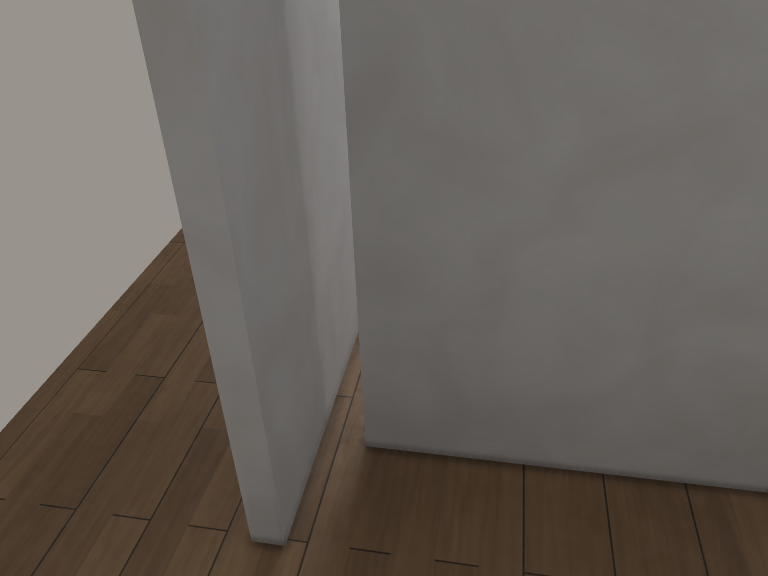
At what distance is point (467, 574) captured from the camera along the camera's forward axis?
177.7cm

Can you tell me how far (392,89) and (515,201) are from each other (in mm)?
395

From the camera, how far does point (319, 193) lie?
194.0cm

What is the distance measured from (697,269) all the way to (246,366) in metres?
1.104

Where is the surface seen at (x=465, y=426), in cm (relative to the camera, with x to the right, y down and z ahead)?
(25.1, 42.7, 203.8)

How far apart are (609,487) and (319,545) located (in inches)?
34.80

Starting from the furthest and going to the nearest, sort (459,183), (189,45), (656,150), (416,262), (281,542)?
1. (281,542)
2. (416,262)
3. (459,183)
4. (656,150)
5. (189,45)

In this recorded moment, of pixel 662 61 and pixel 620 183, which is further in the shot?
pixel 620 183

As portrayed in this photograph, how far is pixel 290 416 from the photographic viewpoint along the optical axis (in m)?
1.818

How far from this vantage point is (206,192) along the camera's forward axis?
1264 millimetres

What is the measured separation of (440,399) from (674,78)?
1.079 m

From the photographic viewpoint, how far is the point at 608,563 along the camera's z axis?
5.882 ft

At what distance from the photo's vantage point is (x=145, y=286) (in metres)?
3.003

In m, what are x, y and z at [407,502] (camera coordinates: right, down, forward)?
(0.070, 0.641, 1.977)

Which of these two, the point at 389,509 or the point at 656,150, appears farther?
the point at 389,509

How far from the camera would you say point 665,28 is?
52.43 inches

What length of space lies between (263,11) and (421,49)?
34.4 cm

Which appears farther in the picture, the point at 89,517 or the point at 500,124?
the point at 89,517

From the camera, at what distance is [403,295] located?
180.6 centimetres

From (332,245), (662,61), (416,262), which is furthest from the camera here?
(332,245)

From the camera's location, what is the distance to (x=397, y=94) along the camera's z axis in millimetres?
1502

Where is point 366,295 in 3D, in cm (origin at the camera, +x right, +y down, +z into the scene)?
(-4.8, 2.1, 182.8)

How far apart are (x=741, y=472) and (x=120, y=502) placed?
185.3 cm
